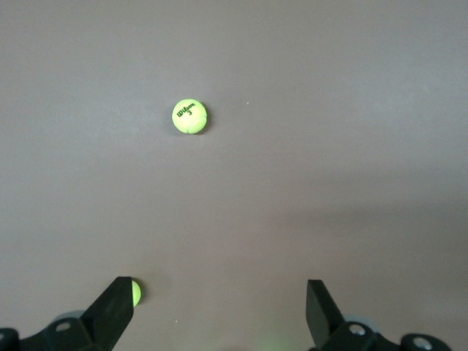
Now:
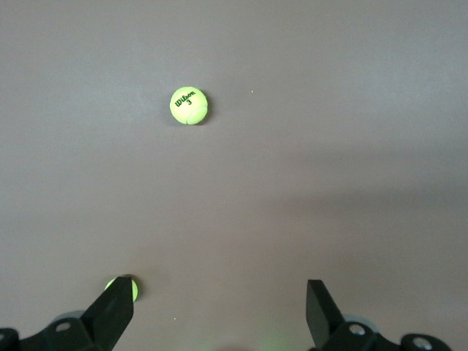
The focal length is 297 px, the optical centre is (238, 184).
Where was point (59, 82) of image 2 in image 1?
[70, 96]
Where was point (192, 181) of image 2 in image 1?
[193, 187]
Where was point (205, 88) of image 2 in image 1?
[204, 101]
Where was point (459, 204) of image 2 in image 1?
[446, 206]
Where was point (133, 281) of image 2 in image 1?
[135, 284]
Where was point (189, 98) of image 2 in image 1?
[189, 109]
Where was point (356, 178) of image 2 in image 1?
[347, 182]
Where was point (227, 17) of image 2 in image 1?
[224, 37]
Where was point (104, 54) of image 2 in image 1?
[112, 71]
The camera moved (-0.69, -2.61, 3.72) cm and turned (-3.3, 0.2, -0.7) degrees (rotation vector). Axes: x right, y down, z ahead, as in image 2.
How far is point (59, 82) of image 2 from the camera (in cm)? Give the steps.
Same point in image 1: (70, 96)
Lens distortion: small
With the camera's turn undone = (70, 96) rotated by (3.3, -0.2, 0.7) degrees = (67, 75)
Parallax in x = 67 - 59 = 8 px, too small to triangulate
Estimated depth ≈ 57.6 cm
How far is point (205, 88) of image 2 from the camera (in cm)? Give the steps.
Same point in image 1: (204, 101)
Lens distortion: small
With the camera's turn undone = (204, 101) rotated by (3.3, -0.2, 0.7) degrees = (203, 82)
Parallax in y = 82 - 88 = -6 px, too small to triangulate
Estimated depth ≈ 57.6 cm
